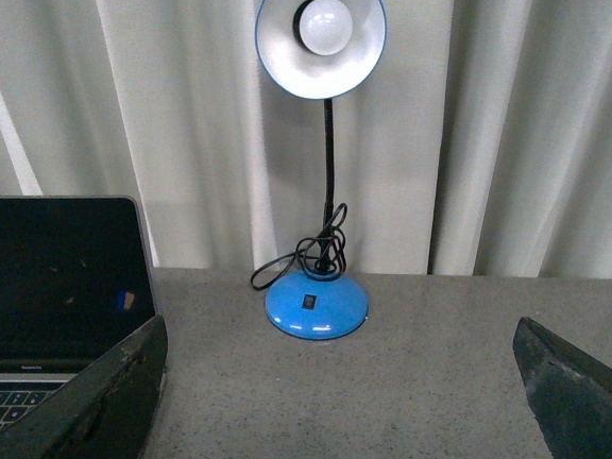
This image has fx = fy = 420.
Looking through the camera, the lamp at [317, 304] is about 53.8 centimeters away.
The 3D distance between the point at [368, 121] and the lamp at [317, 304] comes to 24.0 centimeters.
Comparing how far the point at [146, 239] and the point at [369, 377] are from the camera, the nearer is the point at [146, 239].
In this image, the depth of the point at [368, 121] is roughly 53.5 centimeters.
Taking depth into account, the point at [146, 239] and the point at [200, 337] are 17.1 centimeters apart.
